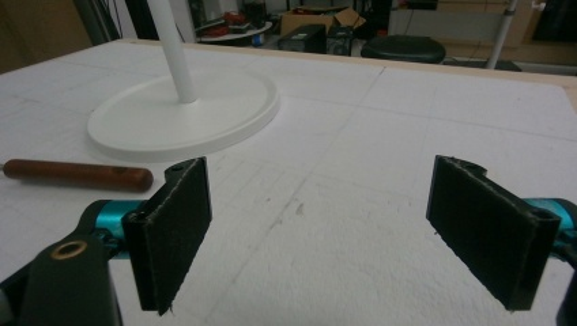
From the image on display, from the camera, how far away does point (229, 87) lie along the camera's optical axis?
361 millimetres

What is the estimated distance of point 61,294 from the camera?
0.158ft

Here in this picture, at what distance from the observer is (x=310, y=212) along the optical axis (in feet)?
0.662

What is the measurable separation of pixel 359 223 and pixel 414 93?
217mm

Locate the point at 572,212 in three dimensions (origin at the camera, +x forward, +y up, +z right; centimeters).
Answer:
(7.0, -1.2, 6.8)

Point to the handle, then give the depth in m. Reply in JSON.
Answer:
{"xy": [78, 174], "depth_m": 0.229}

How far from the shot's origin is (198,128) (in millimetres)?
285

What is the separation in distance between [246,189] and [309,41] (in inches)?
65.41

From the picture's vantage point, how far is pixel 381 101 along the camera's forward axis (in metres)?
0.331

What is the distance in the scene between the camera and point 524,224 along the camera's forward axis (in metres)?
0.061

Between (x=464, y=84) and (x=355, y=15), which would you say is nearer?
(x=464, y=84)

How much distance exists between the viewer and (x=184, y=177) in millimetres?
83

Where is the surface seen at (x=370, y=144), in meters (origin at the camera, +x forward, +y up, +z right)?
(0.264, 0.016, 0.074)

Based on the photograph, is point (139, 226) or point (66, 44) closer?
point (139, 226)

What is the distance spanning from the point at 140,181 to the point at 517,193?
0.270 meters

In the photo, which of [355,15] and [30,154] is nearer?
[30,154]

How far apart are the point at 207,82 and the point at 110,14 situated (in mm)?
1244

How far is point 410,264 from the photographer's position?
166 mm
